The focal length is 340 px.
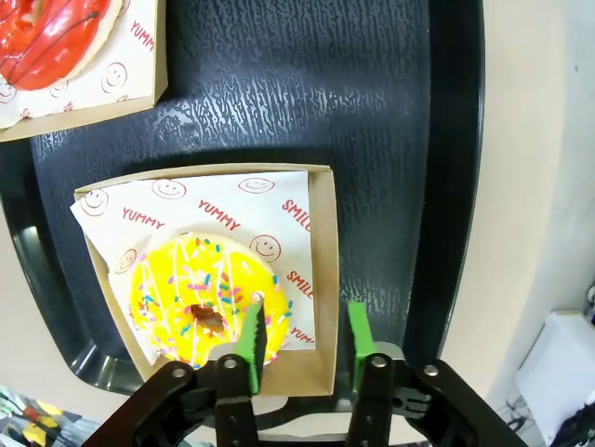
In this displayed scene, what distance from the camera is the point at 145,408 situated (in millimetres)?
76

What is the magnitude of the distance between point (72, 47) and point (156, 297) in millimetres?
138

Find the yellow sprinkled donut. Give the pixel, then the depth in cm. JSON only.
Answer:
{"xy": [209, 306], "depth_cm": 17.0}

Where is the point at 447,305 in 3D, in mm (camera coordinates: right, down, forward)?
(88, 43, 183)

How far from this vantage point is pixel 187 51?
151mm

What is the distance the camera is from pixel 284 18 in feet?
0.473

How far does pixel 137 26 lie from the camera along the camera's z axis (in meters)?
0.137

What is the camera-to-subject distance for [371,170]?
0.175 m

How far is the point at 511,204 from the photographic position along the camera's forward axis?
185 mm

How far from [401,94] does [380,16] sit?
4.2 cm

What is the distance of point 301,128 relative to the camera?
16.7cm

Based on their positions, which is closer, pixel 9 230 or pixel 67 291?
pixel 9 230

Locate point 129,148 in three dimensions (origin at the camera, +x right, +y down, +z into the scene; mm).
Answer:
(-97, -48, 173)

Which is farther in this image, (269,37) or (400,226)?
(400,226)

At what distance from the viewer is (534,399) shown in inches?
49.71

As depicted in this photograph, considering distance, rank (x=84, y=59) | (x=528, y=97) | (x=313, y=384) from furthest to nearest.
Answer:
1. (x=313, y=384)
2. (x=528, y=97)
3. (x=84, y=59)

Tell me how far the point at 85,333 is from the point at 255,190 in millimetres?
201

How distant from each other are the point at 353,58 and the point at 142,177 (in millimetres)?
122
